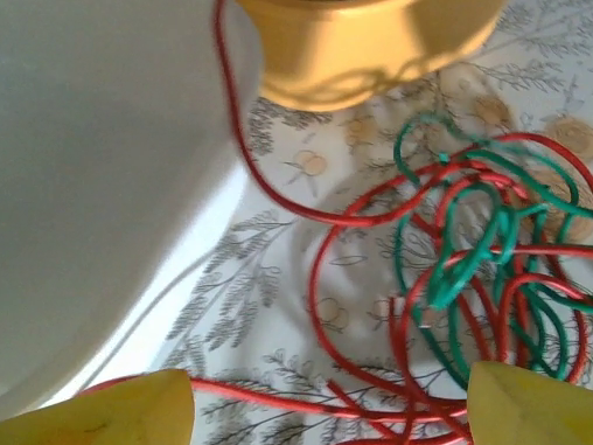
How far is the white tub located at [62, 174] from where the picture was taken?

19.7 cm.

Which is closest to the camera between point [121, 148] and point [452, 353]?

Point [452, 353].

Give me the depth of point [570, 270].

17.2 cm.

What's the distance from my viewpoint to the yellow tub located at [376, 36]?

16.9 cm.

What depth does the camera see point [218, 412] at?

15.0 cm.

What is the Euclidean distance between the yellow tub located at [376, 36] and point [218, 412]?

14.5 cm.

